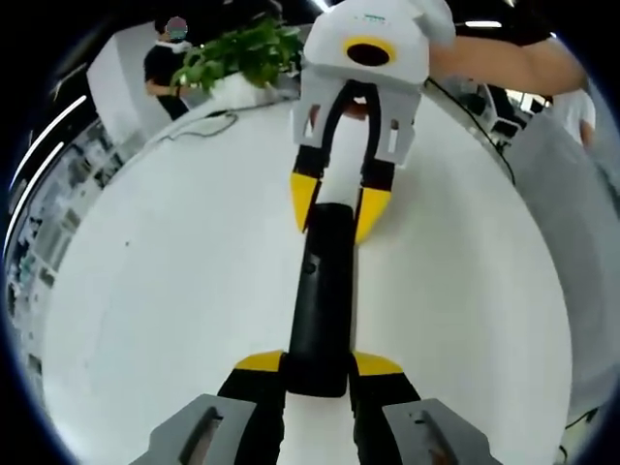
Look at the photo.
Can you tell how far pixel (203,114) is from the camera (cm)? Roughly 58.0 centimeters.
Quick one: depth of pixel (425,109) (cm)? Roughly 38.5 centimeters.
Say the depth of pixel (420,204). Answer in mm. Roughly 197 millimeters.
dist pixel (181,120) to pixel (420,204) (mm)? Roughly 1017 millimeters.
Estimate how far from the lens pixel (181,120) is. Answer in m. Roughly 0.639 meters.
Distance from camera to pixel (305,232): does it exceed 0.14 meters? Yes.
